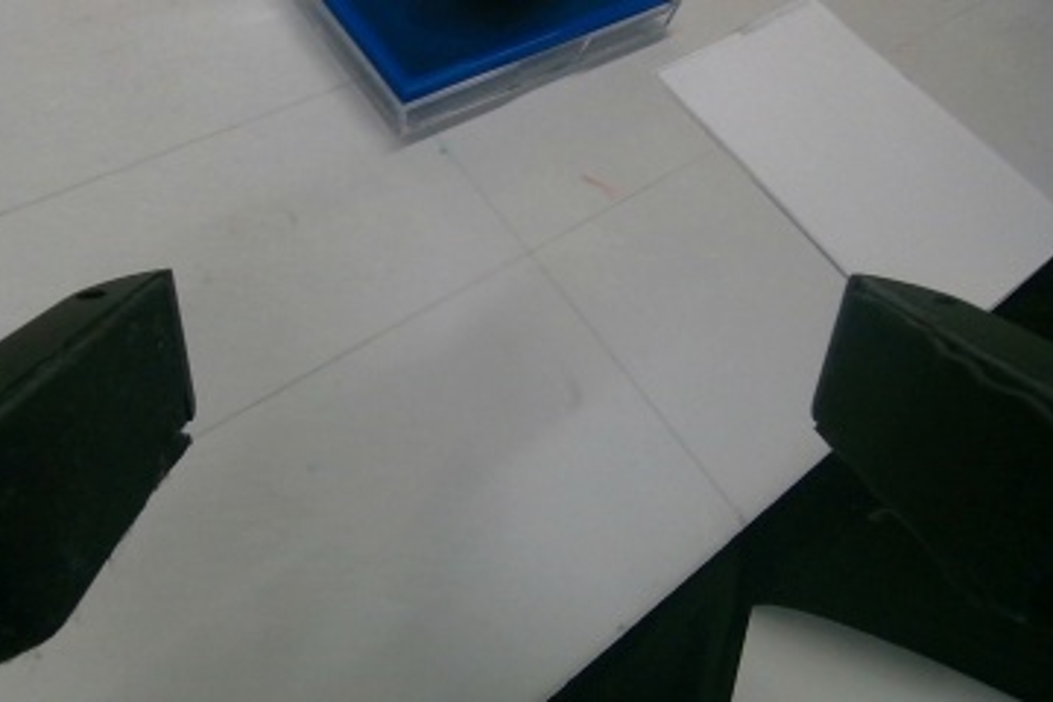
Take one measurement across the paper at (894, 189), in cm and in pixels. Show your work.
Actual span: about 14.7 cm
Opposite edges: (726, 42), (1008, 289)
Span in pixels = sqrt((1008 - 726)^2 + (289 - 42)^2) = 375 px
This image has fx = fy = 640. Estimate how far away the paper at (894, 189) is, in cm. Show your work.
Distance from the camera = focal length * actual span / span in pixels = 640 * 14.7 / 375 = 25.1 cm
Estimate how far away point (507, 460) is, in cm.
18.2
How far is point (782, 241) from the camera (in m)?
0.231
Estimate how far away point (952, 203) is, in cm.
25.2
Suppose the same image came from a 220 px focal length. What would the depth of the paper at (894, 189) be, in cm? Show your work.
Distance from the camera = focal length * actual span / span in pixels = 220 * 14.7 / 375 = 8.6 cm
